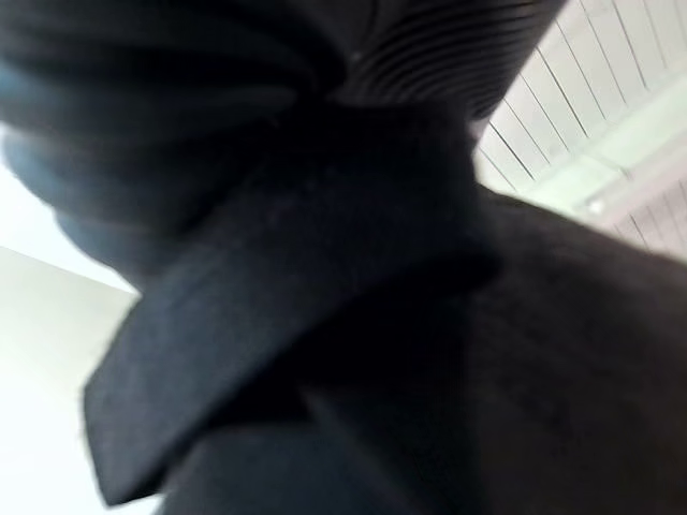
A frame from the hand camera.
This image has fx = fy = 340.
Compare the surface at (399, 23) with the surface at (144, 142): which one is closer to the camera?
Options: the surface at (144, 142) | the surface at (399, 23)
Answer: the surface at (144, 142)
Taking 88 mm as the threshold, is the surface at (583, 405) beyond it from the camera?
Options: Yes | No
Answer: No
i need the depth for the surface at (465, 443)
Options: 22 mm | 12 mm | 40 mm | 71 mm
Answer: 40 mm
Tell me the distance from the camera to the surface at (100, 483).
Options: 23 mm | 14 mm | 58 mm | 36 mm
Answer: 58 mm
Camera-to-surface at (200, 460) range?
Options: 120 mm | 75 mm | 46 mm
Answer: 46 mm
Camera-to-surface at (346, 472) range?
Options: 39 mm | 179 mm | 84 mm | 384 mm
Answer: 39 mm
